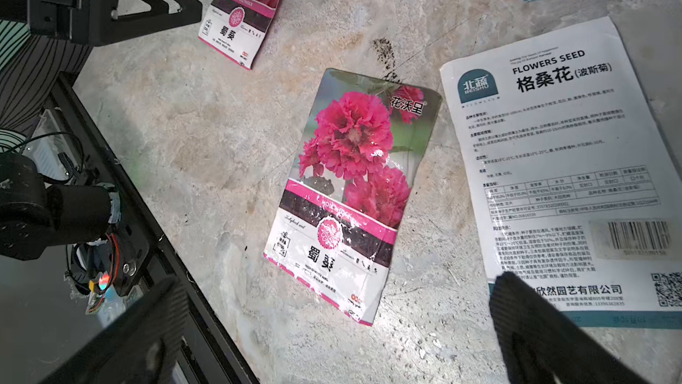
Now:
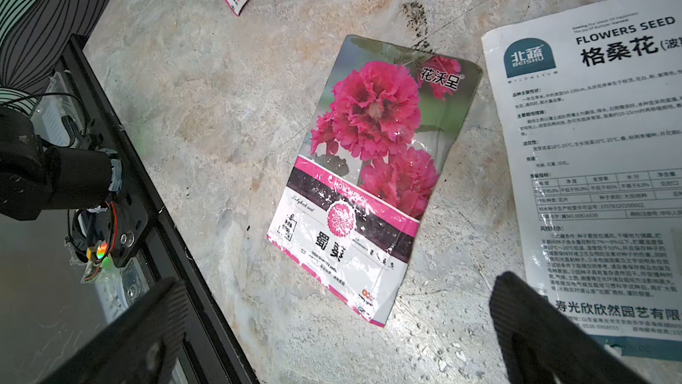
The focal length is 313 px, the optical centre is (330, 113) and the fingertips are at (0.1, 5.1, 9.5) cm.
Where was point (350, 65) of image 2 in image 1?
[330, 95]
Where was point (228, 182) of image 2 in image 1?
[225, 207]
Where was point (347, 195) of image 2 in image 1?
[334, 212]
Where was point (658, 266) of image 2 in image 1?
[581, 251]
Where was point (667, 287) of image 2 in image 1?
[589, 268]
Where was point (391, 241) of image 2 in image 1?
[373, 249]
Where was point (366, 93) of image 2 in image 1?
[345, 120]
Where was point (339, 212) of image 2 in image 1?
[327, 227]
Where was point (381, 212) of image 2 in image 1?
[364, 225]
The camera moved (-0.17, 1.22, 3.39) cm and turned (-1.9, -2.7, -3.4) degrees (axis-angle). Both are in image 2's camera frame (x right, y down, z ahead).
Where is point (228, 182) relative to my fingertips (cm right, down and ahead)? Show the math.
Match in image 1: (225, 207)
Lens distortion: small
With the camera's turn undone = (225, 207) rotated by (1.9, 2.7, 3.4) degrees = (237, 189)
Shift in x = 237 - 228 = 9 px, too small to triangulate
Depth ~ 29.6 cm
Right of the camera ~ -9.7 cm
Down from the camera ~ 6.1 cm
From the fingertips = (right, down, depth) - fingertips = (-9.7, 6.1, 29.6) - (0.1, 5.1, 9.5) = (-9.8, 1.0, 20.1) cm
Between the fingers? no
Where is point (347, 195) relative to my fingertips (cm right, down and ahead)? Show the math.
Match in image 1: (334, 212)
Lens distortion: small
With the camera's turn undone = (334, 212) rotated by (1.9, 2.7, 3.4) degrees = (343, 201)
Shift in y = 201 - 195 = 6 px, too small to triangulate
Depth ~ 23.5 cm
Right of the camera ~ 1.3 cm
Down from the camera ~ 5.8 cm
From the fingertips = (right, down, depth) - fingertips = (1.3, 5.8, 23.5) - (0.1, 5.1, 9.5) = (1.2, 0.7, 14.0) cm
Between the fingers? no
